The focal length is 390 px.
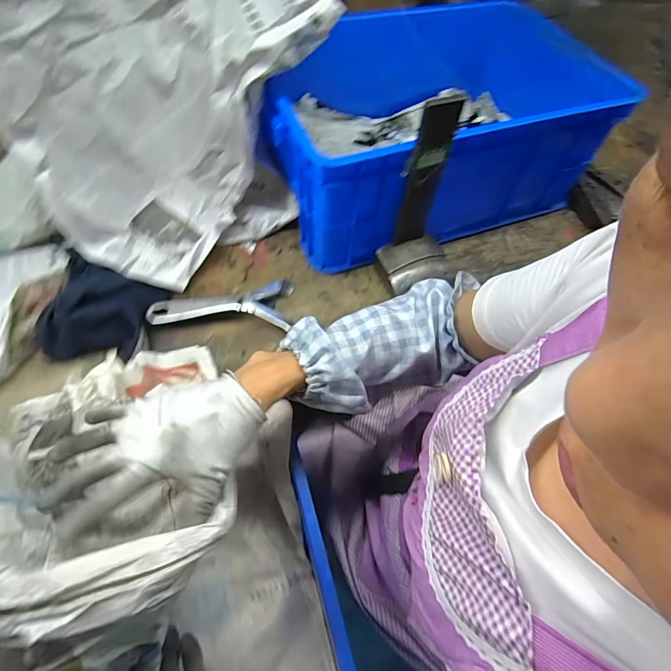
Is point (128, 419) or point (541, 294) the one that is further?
point (128, 419)

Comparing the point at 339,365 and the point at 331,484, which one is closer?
the point at 339,365

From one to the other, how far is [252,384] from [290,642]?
28.9 cm

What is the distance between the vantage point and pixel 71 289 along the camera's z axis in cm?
49.7

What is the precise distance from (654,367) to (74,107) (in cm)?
59.5

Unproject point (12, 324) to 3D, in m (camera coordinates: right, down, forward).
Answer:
(-0.397, -0.015, 0.494)

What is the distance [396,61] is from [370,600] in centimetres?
87.4

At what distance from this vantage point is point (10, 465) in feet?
1.18

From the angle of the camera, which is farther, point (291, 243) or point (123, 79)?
point (291, 243)

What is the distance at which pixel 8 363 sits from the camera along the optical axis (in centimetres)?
50.0

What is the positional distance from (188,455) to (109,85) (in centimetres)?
46.6

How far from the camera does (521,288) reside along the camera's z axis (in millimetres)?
329

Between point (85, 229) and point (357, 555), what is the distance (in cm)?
55.4

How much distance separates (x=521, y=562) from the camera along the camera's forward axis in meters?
0.22

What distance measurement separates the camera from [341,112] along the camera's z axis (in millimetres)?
738

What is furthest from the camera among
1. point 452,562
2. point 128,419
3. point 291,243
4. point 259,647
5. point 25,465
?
point 291,243

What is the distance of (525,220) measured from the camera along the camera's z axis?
27.38 inches

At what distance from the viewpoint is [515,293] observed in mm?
333

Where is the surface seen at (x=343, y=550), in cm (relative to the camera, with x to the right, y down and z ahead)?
(1.2, 29.4, 55.8)

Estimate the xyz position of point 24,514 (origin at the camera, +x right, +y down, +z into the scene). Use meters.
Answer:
(-0.240, 0.138, 0.318)

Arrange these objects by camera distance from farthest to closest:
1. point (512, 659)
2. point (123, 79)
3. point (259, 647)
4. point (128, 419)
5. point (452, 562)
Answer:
point (123, 79)
point (259, 647)
point (128, 419)
point (452, 562)
point (512, 659)

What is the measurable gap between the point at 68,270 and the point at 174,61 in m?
0.32

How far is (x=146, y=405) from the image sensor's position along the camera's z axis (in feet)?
1.12
